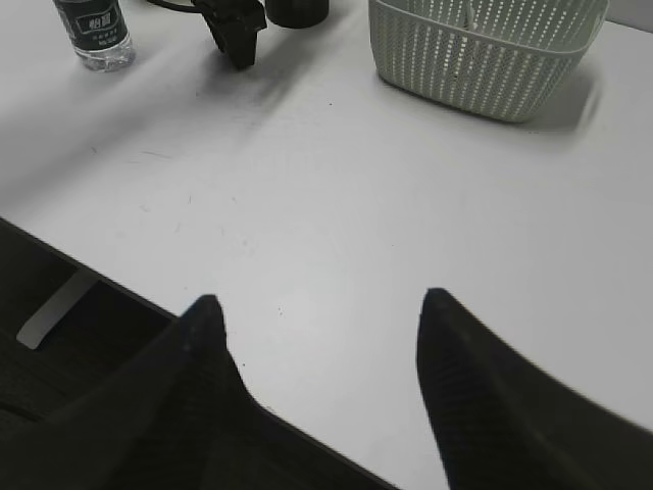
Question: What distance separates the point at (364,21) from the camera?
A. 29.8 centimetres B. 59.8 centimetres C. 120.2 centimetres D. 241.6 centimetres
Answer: B

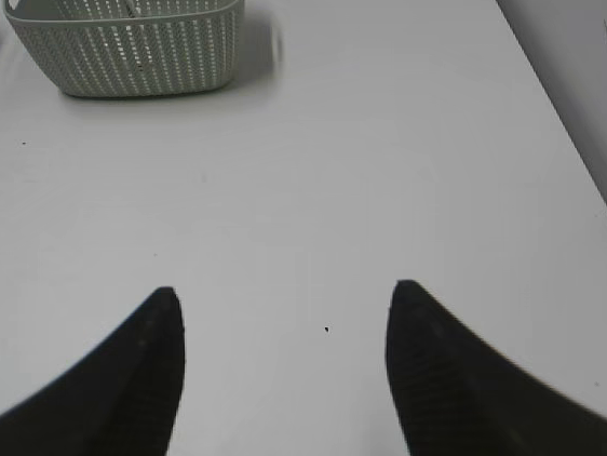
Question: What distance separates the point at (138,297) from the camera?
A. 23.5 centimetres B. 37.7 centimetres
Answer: B

